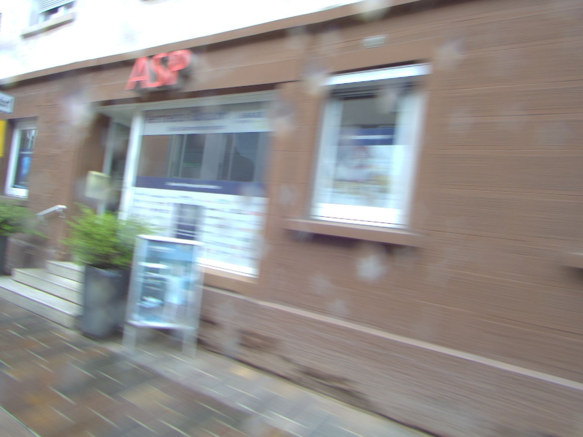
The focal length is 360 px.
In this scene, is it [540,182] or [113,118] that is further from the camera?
[113,118]

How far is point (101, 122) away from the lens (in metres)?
5.76

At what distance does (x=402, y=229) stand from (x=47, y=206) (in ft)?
18.2

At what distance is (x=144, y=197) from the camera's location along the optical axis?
489 centimetres

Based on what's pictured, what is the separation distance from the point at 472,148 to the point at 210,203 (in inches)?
113

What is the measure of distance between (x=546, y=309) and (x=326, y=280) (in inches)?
64.9

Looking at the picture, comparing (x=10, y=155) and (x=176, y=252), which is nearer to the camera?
(x=176, y=252)

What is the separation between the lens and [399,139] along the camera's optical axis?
3.43 metres

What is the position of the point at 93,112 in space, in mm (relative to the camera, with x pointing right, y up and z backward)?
(-3170, 1640, -5643)

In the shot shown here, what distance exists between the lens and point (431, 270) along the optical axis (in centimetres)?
298

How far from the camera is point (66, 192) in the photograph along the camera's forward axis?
5.45 meters

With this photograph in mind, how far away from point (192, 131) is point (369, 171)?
7.91 ft

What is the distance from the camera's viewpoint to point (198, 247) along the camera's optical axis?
3.84 m

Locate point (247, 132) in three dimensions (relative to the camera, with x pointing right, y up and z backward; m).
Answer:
(-0.52, 0.98, -4.28)

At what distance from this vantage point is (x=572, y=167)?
8.65ft

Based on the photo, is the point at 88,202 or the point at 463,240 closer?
the point at 463,240

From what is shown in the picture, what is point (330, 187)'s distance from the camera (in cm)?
372

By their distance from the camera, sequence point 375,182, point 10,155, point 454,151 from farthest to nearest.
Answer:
point 10,155 > point 375,182 > point 454,151

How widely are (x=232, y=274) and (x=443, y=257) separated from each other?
228 centimetres

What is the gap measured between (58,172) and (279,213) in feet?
13.7

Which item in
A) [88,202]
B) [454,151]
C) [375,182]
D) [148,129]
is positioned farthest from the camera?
[88,202]

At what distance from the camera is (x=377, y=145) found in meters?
3.52

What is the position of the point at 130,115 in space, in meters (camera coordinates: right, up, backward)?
(-2.56, 1.58, -5.66)
